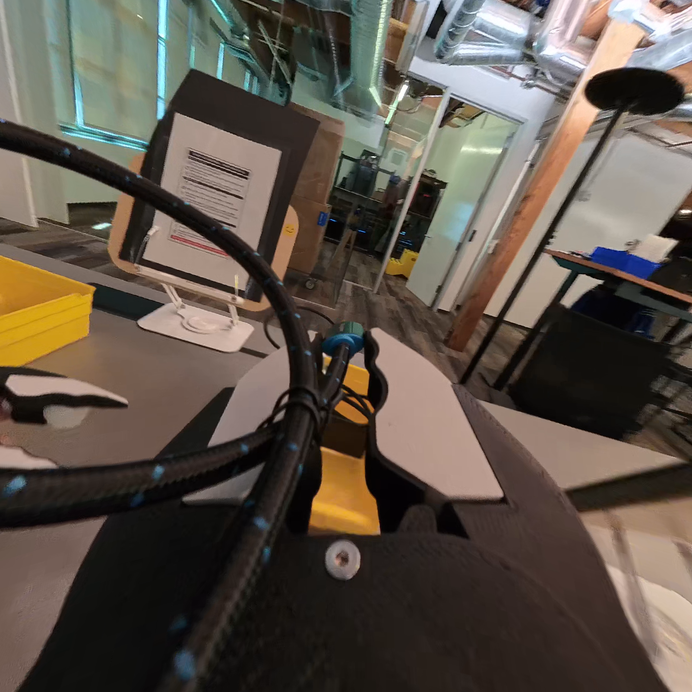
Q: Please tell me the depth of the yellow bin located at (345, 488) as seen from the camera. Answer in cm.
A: 46.8
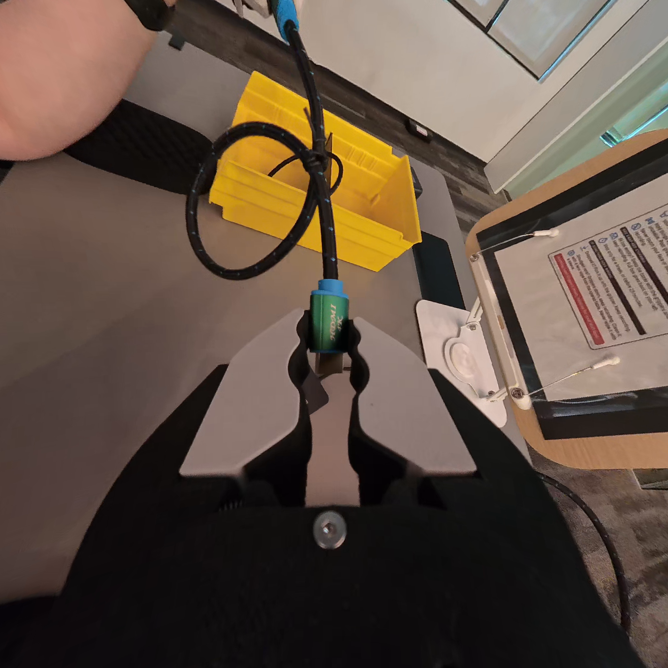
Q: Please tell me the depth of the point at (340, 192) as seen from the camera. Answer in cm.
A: 54.8
